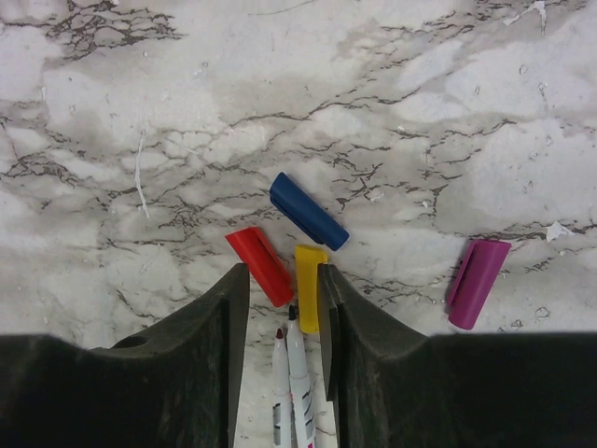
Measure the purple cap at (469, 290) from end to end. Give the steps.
Physical size ≈ 4.0 cm
Edges: (455, 324), (492, 240)
Size in pixels = √((492 − 455)² + (324 − 240)²) = 92 px
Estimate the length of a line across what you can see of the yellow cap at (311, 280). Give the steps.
Physical size ≈ 4.2 cm
Edges: (311, 246), (311, 332)
Size in pixels = 332 − 246 = 86 px
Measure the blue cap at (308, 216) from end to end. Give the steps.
Physical size ≈ 4.0 cm
Edges: (273, 184), (340, 246)
Size in pixels = √((340 − 273)² + (246 − 184)²) = 91 px
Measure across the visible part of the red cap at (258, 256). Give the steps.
Physical size ≈ 4.0 cm
Edges: (240, 230), (289, 299)
Size in pixels = √((289 − 240)² + (299 − 230)²) = 85 px
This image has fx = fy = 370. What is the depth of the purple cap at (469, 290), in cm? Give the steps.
Depth = focal length × physical size ÷ size in pixels = 370 × 4.0 ÷ 92 = 16.1 cm
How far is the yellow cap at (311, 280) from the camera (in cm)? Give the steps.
Depth = focal length × physical size ÷ size in pixels = 370 × 4.2 ÷ 86 = 18.1 cm
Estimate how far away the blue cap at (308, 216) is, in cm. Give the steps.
Depth = focal length × physical size ÷ size in pixels = 370 × 4.0 ÷ 91 = 16.3 cm
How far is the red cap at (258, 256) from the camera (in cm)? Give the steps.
Depth = focal length × physical size ÷ size in pixels = 370 × 4.0 ÷ 85 = 17.4 cm
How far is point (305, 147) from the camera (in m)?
0.17
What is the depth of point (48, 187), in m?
0.19
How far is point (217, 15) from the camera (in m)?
0.16
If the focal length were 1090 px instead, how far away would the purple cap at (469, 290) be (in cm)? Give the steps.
Depth = focal length × physical size ÷ size in pixels = 1090 × 4.0 ÷ 92 = 47.4 cm
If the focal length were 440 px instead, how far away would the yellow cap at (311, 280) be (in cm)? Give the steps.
Depth = focal length × physical size ÷ size in pixels = 440 × 4.2 ÷ 86 = 21.5 cm
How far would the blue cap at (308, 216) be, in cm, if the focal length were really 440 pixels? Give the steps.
Depth = focal length × physical size ÷ size in pixels = 440 × 4.0 ÷ 91 = 19.3 cm
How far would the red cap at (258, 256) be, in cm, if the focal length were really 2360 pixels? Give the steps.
Depth = focal length × physical size ÷ size in pixels = 2360 × 4.0 ÷ 85 = 111.1 cm
